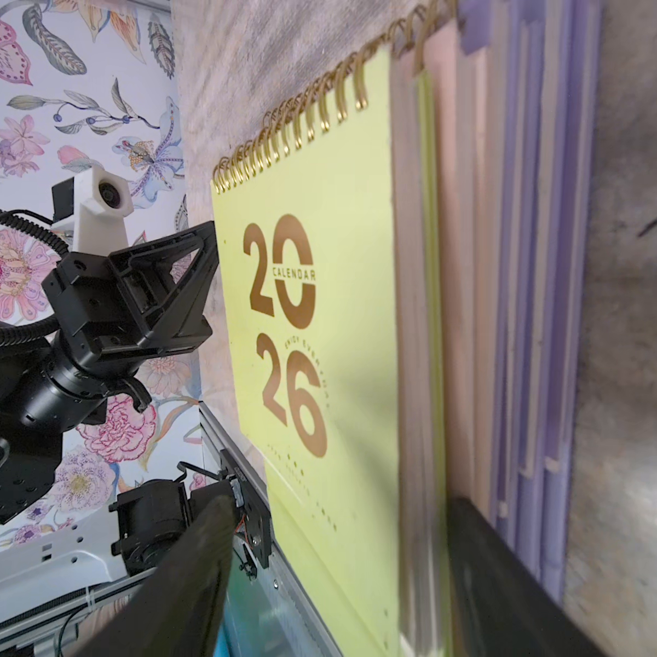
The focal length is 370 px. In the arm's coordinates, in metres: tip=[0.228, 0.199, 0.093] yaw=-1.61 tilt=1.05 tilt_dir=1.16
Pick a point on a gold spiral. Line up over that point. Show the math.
Gold spiral: pixel (280, 119)
Going straight down, the gripper lands at: (369, 514)
Error right in the image ≈ -0.043 m
Error up in the image ≈ 0.104 m
Image right, in the arm's axes = (cos(yaw), sin(yaw)) = (cos(-1.61), sin(-1.61)) = (-0.039, -0.999)
Image up, in the arm's axes = (-sin(yaw), cos(yaw)) = (0.999, -0.039)
Move = error right × image right + error up × image up = -0.043 × (-0.039, -0.999) + 0.104 × (0.999, -0.039) = (0.106, 0.039) m
Goal = tip + move = (0.228, 0.199) + (0.106, 0.039) = (0.334, 0.238) m
Distance to move = √(0.106² + 0.039²) = 0.113 m
Lined up before the move (within 0.02 m)? 0.113 ≥ 0.02, so no
